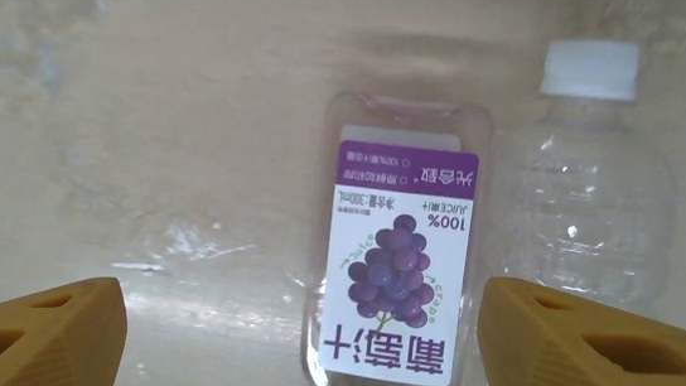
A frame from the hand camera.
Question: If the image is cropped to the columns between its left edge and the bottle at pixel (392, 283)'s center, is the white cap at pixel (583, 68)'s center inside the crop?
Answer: no

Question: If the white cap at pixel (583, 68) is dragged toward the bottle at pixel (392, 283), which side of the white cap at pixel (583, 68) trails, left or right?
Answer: right

